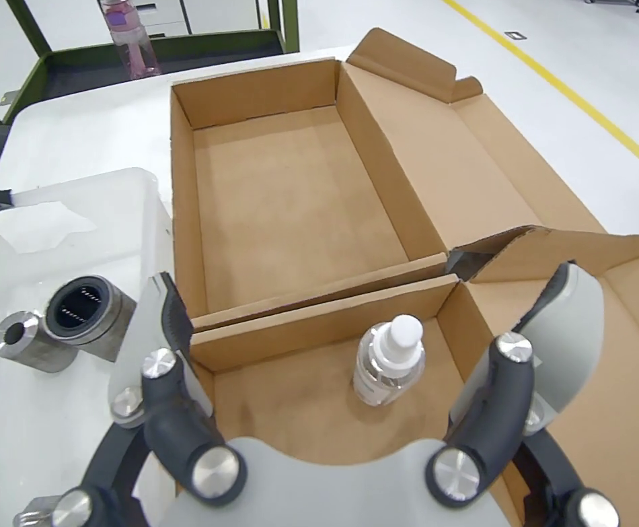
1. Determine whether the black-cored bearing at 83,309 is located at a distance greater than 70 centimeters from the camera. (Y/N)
N
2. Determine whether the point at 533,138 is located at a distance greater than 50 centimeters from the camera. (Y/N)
Y
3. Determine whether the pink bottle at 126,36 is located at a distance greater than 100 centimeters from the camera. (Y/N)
N
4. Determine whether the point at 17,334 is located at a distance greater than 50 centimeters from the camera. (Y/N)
N
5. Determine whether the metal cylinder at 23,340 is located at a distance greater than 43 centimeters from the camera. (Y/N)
N
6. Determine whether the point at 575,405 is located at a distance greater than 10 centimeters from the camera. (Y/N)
Y
